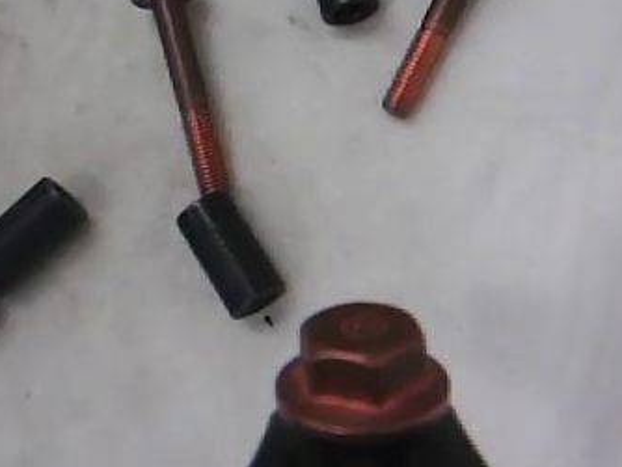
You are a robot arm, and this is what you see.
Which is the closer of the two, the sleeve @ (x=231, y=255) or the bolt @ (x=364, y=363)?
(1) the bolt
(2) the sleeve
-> (1)
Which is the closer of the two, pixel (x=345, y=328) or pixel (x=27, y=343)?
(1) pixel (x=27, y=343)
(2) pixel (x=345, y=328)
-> (2)
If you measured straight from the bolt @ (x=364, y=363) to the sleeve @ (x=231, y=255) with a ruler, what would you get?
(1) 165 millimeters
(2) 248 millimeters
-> (1)
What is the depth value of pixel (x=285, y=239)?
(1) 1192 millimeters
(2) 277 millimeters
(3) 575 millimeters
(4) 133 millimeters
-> (2)
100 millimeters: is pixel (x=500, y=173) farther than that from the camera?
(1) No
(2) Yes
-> (2)
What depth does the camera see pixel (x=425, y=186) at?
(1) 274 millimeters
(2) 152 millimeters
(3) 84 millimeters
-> (1)
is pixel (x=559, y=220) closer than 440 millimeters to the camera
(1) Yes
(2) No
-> (1)
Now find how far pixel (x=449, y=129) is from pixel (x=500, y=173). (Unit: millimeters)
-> 20 millimeters
